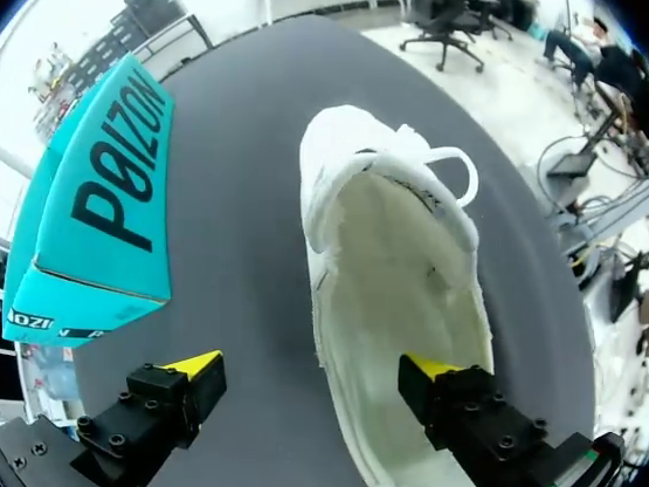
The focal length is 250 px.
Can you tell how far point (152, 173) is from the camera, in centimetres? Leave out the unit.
24.8
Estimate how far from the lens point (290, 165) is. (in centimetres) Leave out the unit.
24.5
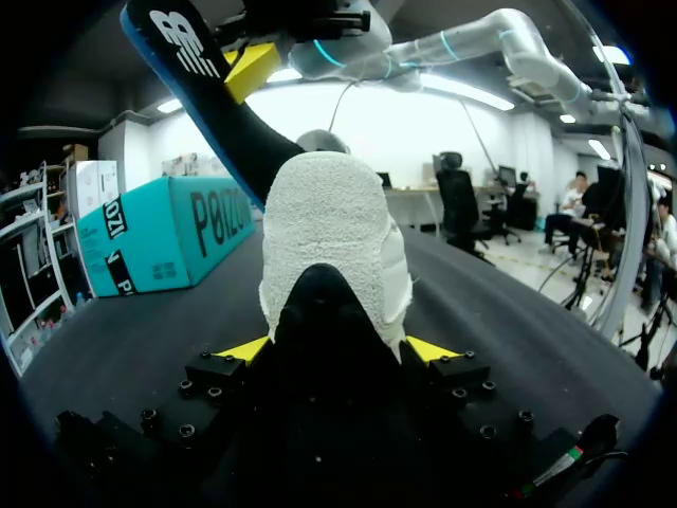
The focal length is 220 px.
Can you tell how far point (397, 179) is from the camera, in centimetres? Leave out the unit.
305.0
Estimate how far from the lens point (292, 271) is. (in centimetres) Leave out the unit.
9.3
